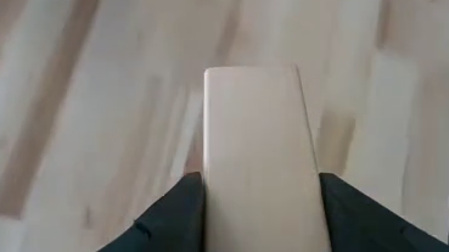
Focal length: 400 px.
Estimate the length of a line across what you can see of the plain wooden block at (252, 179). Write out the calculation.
Real size ≈ 2.8 cm
Edges: (205, 180), (318, 178)
Size in pixels = √((318 − 205)² + (180 − 178)²) = 113 px
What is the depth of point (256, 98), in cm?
11.4
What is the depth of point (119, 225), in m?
0.254
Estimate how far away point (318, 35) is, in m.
0.324
